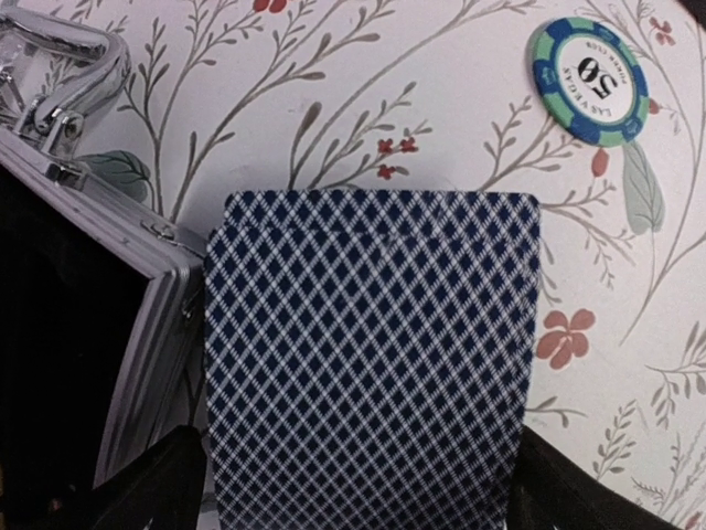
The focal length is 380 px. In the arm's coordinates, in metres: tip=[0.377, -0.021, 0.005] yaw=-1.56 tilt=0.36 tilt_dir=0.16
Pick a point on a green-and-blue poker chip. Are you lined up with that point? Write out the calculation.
Green-and-blue poker chip: pixel (589, 77)
Spot straight below the gripper: (351, 450)
Gap right in the picture ≈ 0.067 m
Gap up in the picture ≈ 0.103 m
Picture right, in the arm's axes = (cos(yaw), sin(yaw)) = (cos(-1.56), sin(-1.56)) = (0.011, -1.000)
Picture up, in the arm's axes = (-sin(yaw), cos(yaw)) = (1.000, 0.011)
Move = gap right × picture right + gap up × picture up = 0.067 × (0.011, -1.000) + 0.103 × (1.000, 0.011) = (0.104, -0.066) m
Target = tip + move = (0.377, -0.021) + (0.104, -0.066) = (0.481, -0.087) m
Distance to move = √(0.104² + (-0.066)²) = 0.123 m
Lined up (within 0.02 m)? 0.123 ≥ 0.02, so no
